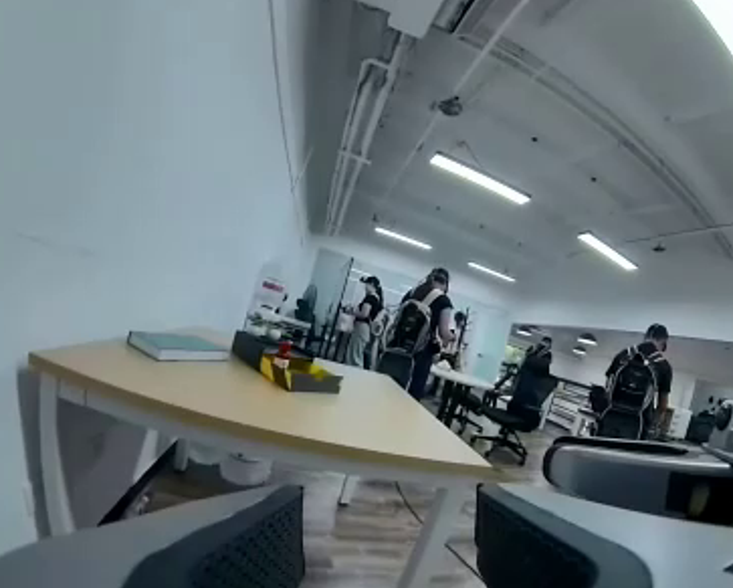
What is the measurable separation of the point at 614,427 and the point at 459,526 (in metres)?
1.485

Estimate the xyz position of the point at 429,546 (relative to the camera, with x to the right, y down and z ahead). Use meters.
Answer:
(0.143, 0.607, 0.578)

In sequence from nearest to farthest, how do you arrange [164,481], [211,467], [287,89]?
[164,481] → [211,467] → [287,89]

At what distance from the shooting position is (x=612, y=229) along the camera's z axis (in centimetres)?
424.4

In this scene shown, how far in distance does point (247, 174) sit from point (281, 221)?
1613 mm

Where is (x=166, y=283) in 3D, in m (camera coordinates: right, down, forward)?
(-0.803, -0.056, 1.129)

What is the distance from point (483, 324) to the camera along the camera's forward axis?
5272 millimetres

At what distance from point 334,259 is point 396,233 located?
1.326 meters

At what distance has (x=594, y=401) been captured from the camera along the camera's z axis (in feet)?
11.923

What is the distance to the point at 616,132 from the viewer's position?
7.795ft

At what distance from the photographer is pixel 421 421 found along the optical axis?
2.825ft

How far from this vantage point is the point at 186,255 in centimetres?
126.3

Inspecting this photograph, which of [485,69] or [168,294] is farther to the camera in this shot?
[485,69]

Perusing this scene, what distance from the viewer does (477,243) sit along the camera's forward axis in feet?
19.337

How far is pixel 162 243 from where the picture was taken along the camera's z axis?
102.2 centimetres

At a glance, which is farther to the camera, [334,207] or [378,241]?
[378,241]

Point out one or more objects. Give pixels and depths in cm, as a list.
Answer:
- box (295, 376): 82.0 cm

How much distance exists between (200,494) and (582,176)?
16.783 ft
